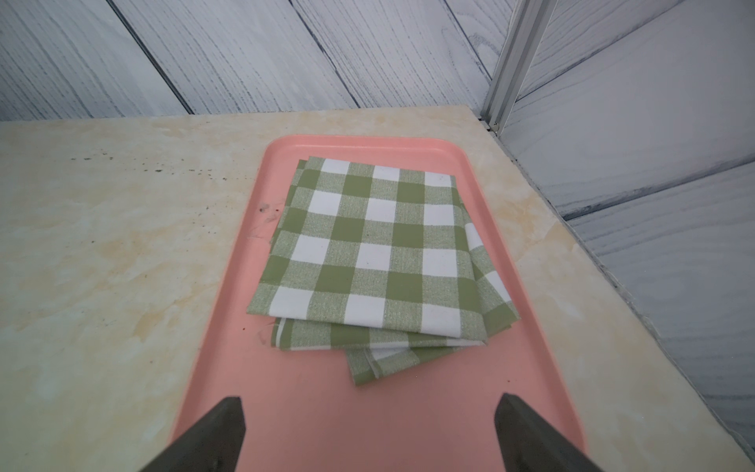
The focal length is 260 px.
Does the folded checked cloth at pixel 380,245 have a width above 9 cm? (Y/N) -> Y.
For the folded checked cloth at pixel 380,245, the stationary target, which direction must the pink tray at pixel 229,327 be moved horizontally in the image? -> Right.
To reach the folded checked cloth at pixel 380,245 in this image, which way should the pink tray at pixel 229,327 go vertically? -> Up.
